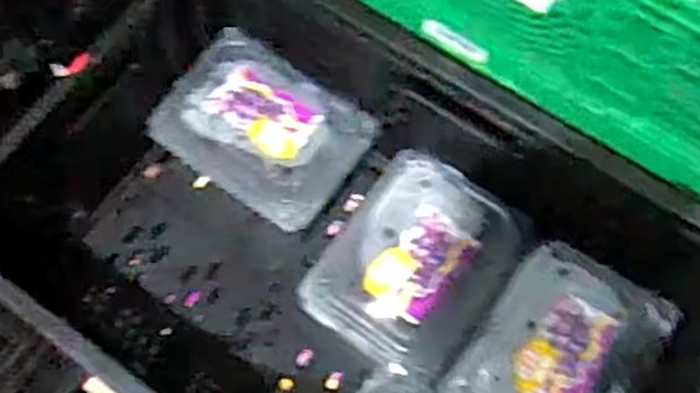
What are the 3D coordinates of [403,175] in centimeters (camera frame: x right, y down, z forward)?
(5.5, -2.2, 82.8)

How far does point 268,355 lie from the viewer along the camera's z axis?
86.0 cm

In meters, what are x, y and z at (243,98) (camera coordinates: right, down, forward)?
(-0.113, -0.104, 0.848)

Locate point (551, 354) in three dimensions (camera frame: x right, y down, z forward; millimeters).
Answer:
(185, 146, 754)

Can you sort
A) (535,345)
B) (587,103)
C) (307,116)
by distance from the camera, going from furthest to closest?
(307,116), (535,345), (587,103)

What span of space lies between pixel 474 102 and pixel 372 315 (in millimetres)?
223

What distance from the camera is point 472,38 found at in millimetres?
700

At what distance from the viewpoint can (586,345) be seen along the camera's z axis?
0.762m

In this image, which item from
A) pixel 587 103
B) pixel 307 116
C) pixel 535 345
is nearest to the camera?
pixel 587 103

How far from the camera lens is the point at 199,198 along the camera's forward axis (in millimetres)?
938

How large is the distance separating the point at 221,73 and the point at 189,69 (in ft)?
0.122

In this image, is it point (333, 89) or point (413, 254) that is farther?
point (333, 89)

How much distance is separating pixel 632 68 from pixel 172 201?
1.762ft

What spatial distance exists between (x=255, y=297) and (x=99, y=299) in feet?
0.557

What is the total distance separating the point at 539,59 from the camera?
671 millimetres

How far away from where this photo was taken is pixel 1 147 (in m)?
0.692

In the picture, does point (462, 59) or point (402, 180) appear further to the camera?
point (402, 180)

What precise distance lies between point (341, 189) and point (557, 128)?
0.257 meters

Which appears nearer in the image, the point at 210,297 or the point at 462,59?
the point at 462,59

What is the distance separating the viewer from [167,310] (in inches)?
34.14

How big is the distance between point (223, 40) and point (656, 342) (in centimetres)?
53.9

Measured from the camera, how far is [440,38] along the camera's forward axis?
0.727m

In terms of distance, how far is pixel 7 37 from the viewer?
66.1 cm
